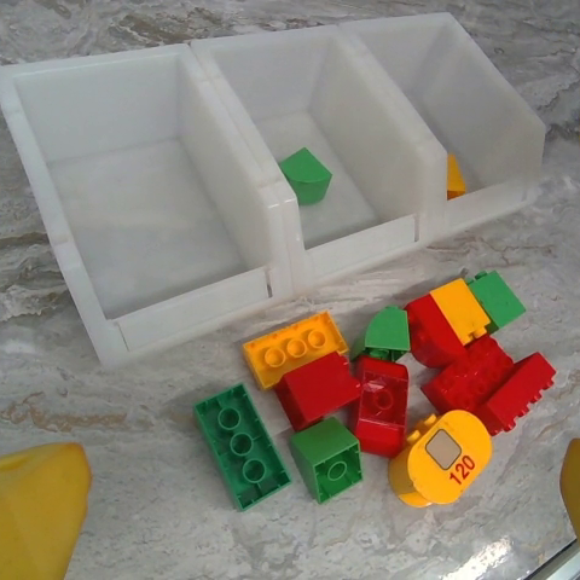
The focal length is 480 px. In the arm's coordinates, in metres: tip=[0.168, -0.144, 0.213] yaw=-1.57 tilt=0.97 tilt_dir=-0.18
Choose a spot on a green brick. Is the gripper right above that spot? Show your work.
Green brick: pixel (250, 464)
Where the gripper would land: (231, 520)
Gap right in the image ≈ 0.007 m
Gap up in the image ≈ 0.028 m
Image right, in the arm's axes = (cos(yaw), sin(yaw)) = (cos(-1.57), sin(-1.57)) = (0.001, -1.000)
Image up, in the arm's axes = (-sin(yaw), cos(yaw)) = (1.000, 0.001)
Move = gap right × image right + gap up × image up = 0.007 × (0.001, -1.000) + 0.028 × (1.000, 0.001) = (0.028, -0.007) m
Target = tip + move = (0.168, -0.144) + (0.028, -0.007) = (0.196, -0.151) m
Distance to move = √(0.028² + (-0.007)²) = 0.029 m
Lined up (within 0.02 m)? 0.029 ≥ 0.02, so no
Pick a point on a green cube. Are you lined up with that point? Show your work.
Green cube: pixel (497, 299)
Where the gripper would land: (231, 520)
Gap right in the image ≈ 0.176 m
Gap up in the image ≈ 0.147 m
Image right, in the arm's axes = (cos(yaw), sin(yaw)) = (cos(-1.57), sin(-1.57)) = (0.001, -1.000)
Image up, in the arm's axes = (-sin(yaw), cos(yaw)) = (1.000, 0.001)
Move = gap right × image right + gap up × image up = 0.176 × (0.001, -1.000) + 0.147 × (1.000, 0.001) = (0.147, -0.176) m
Target = tip + move = (0.168, -0.144) + (0.147, -0.176) = (0.315, -0.320) m
Distance to move = √(0.147² + (-0.176)²) = 0.229 m
Lined up (within 0.02 m)? 0.229 ≥ 0.02, so no
